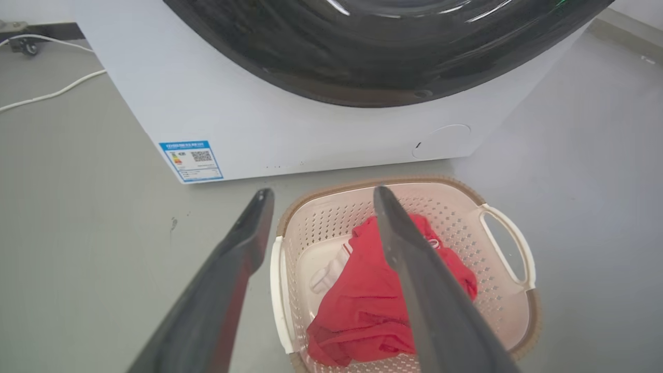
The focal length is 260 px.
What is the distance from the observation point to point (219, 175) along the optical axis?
0.471 metres

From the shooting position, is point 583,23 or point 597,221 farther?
point 597,221

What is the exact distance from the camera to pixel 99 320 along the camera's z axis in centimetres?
37.6

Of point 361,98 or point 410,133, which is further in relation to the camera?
point 410,133

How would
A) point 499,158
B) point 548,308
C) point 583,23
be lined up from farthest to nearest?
point 499,158 → point 548,308 → point 583,23

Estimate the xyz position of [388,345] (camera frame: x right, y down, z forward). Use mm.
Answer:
(78, 221, 354)

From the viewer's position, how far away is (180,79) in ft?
0.949

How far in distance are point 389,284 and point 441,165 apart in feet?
1.151

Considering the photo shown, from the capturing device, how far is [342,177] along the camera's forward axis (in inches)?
21.55

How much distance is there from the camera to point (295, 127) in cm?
39.7

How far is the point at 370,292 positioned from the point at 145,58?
402mm

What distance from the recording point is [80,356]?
0.348 meters

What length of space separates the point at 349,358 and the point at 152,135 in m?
0.421

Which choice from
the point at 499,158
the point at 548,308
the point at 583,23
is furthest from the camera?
the point at 499,158

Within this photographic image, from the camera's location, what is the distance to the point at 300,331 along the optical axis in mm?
337

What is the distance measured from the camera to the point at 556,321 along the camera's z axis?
0.439 meters

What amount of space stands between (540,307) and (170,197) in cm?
60.9

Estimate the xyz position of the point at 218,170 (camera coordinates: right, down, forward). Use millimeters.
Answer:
(-206, -28, 459)

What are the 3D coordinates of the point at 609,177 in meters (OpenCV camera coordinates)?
(0.734, -0.024, 0.636)

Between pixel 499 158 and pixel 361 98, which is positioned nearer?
pixel 361 98

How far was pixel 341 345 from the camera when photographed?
35.5 cm

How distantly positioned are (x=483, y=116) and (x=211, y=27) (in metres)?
0.467

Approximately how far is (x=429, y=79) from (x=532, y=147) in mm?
544
